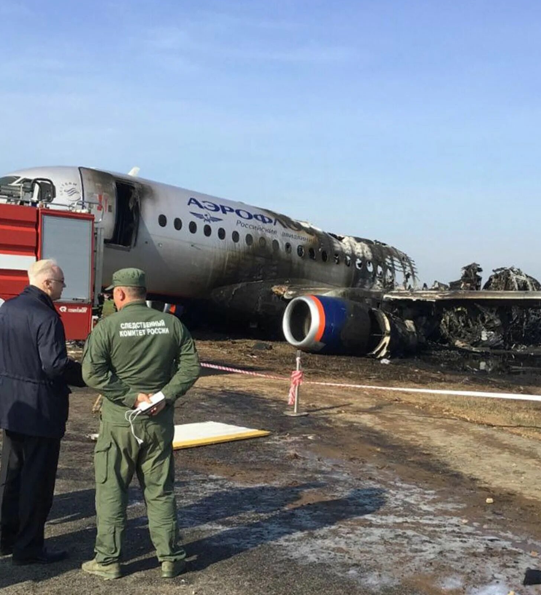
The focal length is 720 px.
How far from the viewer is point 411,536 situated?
5355 mm

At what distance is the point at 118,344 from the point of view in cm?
464

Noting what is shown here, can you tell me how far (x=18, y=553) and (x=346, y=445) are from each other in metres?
4.62

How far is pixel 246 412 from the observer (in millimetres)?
10447

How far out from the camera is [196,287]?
18190 mm

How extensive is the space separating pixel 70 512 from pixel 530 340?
25.5 m

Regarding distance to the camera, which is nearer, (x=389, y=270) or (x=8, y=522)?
(x=8, y=522)

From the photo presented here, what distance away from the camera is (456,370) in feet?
57.0

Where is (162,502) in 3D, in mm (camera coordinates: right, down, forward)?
(-688, 1304, 4549)

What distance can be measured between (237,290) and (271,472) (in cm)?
1204

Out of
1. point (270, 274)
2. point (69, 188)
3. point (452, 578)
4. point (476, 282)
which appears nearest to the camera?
point (452, 578)

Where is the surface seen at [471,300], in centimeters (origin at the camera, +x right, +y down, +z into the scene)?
(511, 8, 1807)

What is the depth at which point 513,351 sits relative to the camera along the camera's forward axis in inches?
978

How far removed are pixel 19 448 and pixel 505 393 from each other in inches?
413

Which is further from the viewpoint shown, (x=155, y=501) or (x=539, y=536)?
(x=539, y=536)

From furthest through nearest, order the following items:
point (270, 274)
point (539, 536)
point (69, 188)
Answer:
point (270, 274), point (69, 188), point (539, 536)

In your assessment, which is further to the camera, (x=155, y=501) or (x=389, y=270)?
(x=389, y=270)

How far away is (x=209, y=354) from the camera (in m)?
17.0

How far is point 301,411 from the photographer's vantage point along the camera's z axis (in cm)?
1059

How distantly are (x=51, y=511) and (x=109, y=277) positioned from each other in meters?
10.7

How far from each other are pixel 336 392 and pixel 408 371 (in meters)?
3.76

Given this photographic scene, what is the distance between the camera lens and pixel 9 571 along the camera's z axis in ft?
15.0

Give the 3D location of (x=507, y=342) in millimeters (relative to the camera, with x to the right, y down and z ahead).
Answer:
(8709, 1654, 26066)
